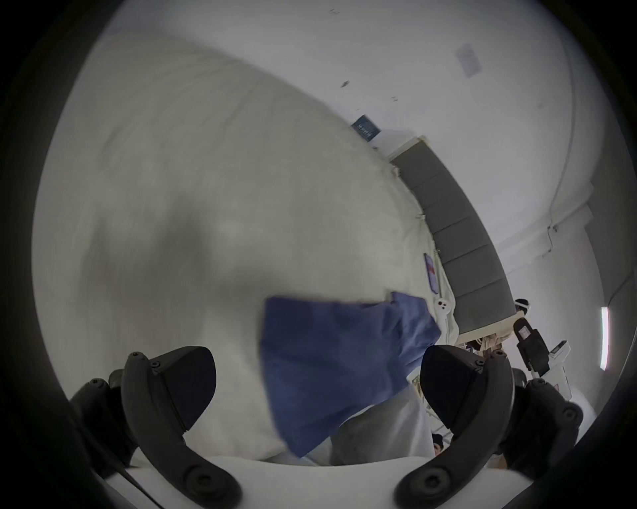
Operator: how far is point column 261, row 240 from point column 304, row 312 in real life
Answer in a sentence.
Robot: The distance separating point column 304, row 312 and point column 261, row 240 is roughly 9.7 centimetres.
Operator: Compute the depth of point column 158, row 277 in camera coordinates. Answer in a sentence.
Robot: Point column 158, row 277 lies at roughly 11.9 centimetres from the camera.
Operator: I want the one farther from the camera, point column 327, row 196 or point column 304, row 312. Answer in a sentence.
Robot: When point column 327, row 196 and point column 304, row 312 are compared by camera distance, the farther is point column 327, row 196.
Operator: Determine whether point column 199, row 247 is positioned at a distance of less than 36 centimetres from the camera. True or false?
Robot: True.
